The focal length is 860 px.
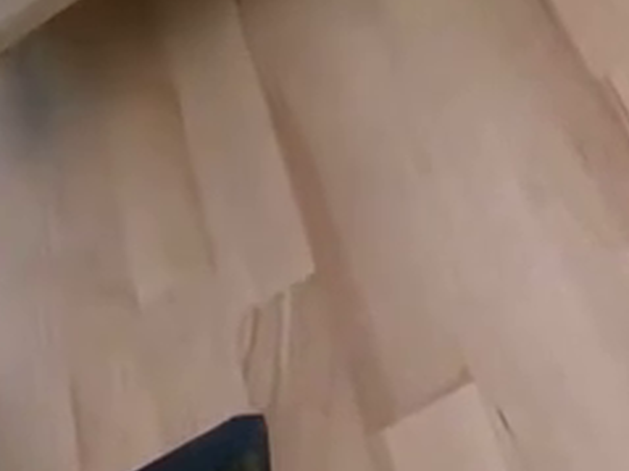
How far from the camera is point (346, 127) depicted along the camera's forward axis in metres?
0.39

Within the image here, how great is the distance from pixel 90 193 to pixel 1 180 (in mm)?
75

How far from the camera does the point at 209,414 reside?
369 millimetres

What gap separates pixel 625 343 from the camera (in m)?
0.28

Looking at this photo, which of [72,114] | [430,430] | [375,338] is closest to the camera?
[430,430]

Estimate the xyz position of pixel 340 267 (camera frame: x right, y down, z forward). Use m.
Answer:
(0.013, 0.014, 0.363)

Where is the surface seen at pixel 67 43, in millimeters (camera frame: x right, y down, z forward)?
(-138, -109, 536)

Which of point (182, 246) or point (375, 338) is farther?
point (182, 246)

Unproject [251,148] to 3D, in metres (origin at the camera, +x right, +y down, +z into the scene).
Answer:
(-0.027, -0.040, 0.421)

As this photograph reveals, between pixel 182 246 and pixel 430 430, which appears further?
pixel 182 246

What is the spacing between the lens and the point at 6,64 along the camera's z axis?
0.56m

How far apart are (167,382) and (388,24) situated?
0.628 feet

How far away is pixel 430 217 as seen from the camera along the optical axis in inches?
13.74

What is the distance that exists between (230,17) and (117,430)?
0.714 feet

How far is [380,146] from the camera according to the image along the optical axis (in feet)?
1.25

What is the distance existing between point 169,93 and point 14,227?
0.369 ft

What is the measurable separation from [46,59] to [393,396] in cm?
32.6

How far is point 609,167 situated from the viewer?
31.4 centimetres

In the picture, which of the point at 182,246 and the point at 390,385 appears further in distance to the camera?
the point at 182,246

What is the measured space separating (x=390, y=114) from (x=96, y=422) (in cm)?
19.2

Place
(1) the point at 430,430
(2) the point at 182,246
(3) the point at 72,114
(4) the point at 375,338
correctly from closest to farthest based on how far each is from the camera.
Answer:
(1) the point at 430,430 → (4) the point at 375,338 → (2) the point at 182,246 → (3) the point at 72,114

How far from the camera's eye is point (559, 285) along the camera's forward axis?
305mm

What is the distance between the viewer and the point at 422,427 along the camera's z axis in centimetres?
31.2
